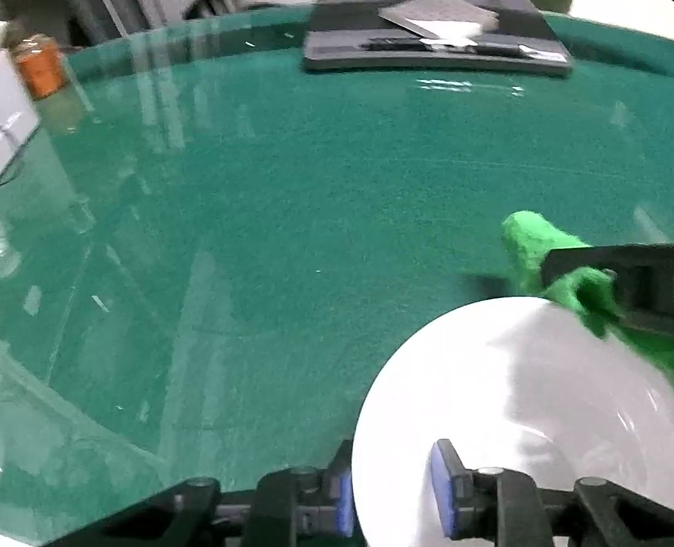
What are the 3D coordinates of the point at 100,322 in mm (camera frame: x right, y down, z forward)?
(-119, 20, 213)

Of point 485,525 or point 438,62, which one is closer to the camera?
point 485,525

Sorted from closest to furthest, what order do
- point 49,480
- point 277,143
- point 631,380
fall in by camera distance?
point 631,380 < point 49,480 < point 277,143

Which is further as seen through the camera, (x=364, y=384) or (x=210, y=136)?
(x=210, y=136)

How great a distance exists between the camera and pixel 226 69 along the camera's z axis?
0.344 meters

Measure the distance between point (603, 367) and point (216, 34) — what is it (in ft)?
1.366

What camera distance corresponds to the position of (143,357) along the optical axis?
199 millimetres

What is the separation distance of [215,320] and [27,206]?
194 mm

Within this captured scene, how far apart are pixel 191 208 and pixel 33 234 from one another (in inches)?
4.61

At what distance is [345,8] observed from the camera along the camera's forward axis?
0.369 meters

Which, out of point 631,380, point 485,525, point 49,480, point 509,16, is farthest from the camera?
point 509,16

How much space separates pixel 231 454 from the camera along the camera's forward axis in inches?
6.71

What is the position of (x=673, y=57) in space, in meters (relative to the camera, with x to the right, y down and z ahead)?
(0.331, -0.241, 0.358)

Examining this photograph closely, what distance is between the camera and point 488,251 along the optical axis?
21.7 cm

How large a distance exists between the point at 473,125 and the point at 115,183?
0.228 m

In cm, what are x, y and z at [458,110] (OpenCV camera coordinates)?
(7.5, -10.8, 28.7)

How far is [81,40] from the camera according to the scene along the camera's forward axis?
1.057m

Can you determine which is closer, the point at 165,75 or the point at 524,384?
the point at 524,384

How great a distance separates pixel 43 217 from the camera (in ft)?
0.876

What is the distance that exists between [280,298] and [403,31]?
0.247 m

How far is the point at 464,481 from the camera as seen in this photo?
96 mm

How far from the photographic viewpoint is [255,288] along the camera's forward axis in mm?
215

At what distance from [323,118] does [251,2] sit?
0.963m
